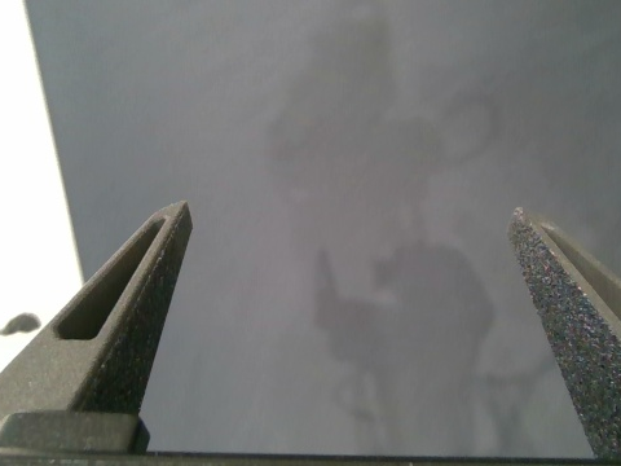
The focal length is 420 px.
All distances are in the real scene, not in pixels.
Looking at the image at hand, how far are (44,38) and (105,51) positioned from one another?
0.221 ft

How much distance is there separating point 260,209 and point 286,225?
0.084 feet

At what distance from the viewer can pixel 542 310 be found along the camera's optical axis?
0.11 meters

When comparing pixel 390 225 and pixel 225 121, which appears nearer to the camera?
pixel 390 225

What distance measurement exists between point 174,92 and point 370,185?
185mm

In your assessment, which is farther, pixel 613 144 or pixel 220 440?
pixel 220 440

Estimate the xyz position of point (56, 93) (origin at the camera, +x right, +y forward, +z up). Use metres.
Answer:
(-0.232, 0.382, 0.127)

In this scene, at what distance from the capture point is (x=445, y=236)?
31.0 cm

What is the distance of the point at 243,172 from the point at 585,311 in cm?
28.8

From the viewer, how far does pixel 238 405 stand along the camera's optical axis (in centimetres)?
34.7

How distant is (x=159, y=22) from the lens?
36.0 cm

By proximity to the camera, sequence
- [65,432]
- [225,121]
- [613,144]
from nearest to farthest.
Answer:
[65,432], [613,144], [225,121]

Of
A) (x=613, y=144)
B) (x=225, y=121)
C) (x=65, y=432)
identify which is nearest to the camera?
(x=65, y=432)

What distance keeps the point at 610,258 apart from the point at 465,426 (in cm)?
15.7

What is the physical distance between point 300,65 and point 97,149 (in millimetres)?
195

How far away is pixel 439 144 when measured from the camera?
1.018 ft

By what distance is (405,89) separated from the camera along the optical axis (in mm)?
316

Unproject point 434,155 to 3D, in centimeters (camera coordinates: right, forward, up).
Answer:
(9.2, 31.1, 5.7)

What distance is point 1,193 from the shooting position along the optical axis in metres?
0.40

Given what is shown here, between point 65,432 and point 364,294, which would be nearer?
point 65,432

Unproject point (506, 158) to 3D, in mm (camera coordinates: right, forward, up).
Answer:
(141, 300, 54)

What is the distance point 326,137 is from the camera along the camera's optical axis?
0.33 meters

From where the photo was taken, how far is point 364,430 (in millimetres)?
324
